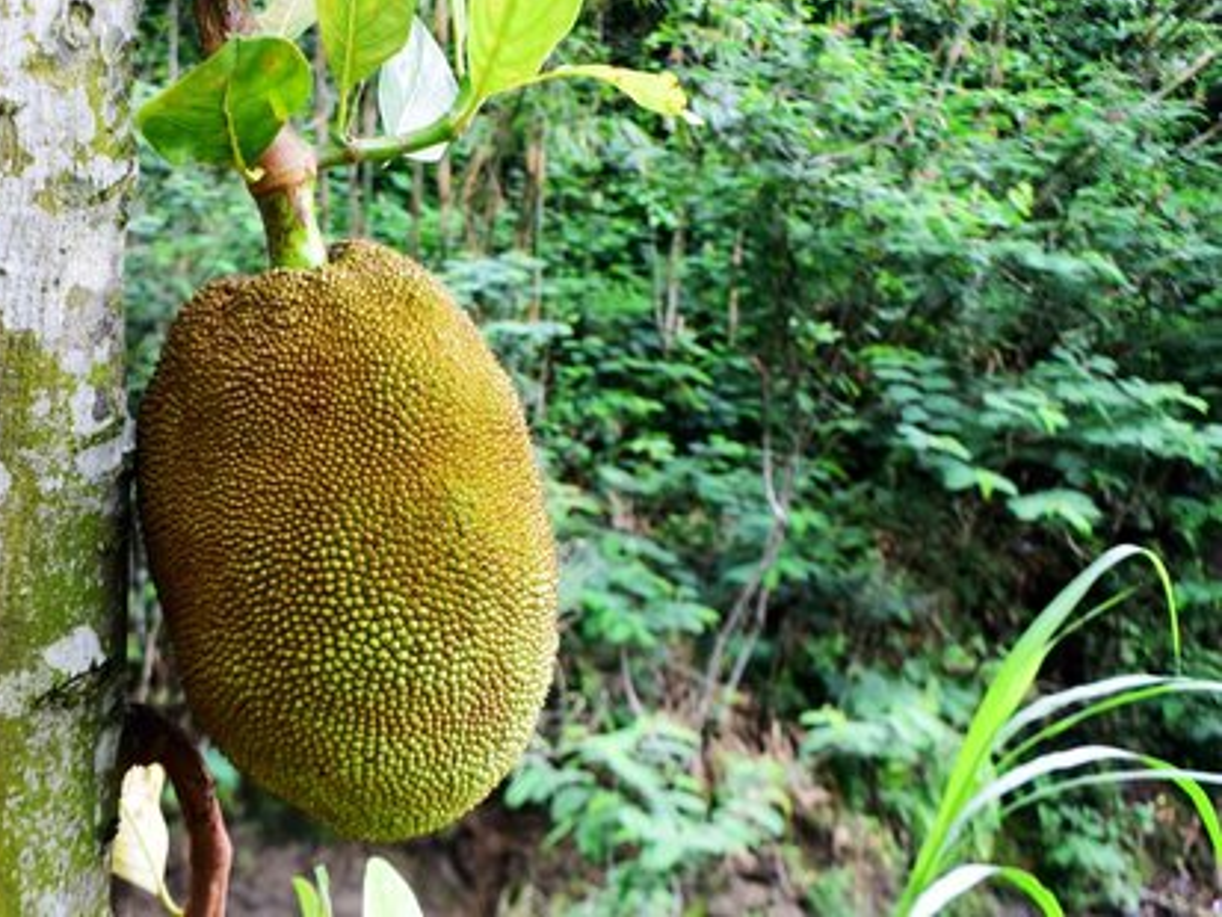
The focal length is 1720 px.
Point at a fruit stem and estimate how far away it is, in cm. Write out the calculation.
Position in the image: (291, 202)
Endpoints: (282, 131), (297, 267)
Apparent span = sqrt((297 - 282)**2 + (267 - 131)**2) = 137 px
True span ~ 8.1 cm
Depth = focal length * true span / apparent span = 1720 * 8.1 / 137 = 101.7 cm
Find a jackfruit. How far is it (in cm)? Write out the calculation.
Position in the image: (350, 539)
Endpoints: (291, 273), (409, 835)
Apparent span = sqrt((409 - 291)**2 + (835 - 273)**2) = 574 px
True span ~ 32.1 cm
Depth = focal length * true span / apparent span = 1720 * 32.1 / 574 = 96.2 cm
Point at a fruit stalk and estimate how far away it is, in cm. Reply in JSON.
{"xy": [214, 31], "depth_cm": 96.2}
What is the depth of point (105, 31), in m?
0.907
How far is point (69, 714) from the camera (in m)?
0.900
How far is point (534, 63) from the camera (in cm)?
96.2
